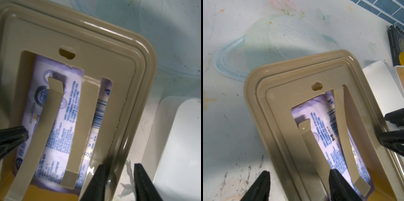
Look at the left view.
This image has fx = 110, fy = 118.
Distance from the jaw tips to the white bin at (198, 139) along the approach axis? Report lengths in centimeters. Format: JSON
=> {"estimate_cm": 8.2}
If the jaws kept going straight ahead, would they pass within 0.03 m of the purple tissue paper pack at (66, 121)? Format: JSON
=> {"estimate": false}
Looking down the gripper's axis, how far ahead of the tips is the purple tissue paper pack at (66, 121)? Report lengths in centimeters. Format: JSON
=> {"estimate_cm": 2.9}
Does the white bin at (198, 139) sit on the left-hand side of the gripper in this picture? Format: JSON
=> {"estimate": false}
